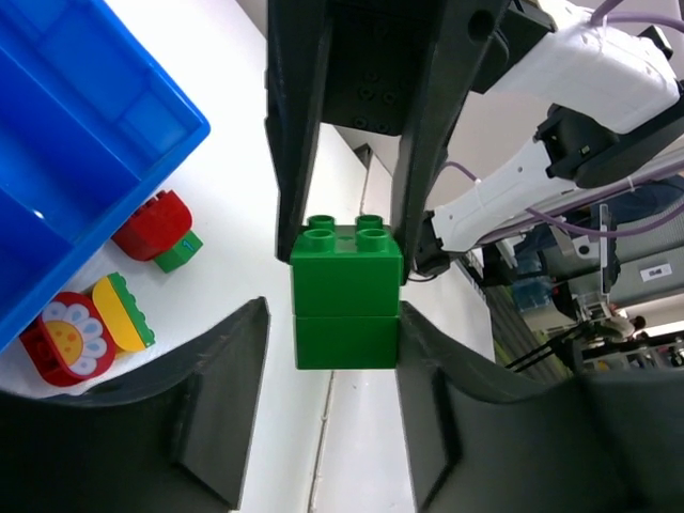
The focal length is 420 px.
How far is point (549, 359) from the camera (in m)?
4.274
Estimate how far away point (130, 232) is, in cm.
35.2
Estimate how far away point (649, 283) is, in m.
4.965
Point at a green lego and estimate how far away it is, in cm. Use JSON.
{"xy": [346, 283], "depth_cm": 12.2}
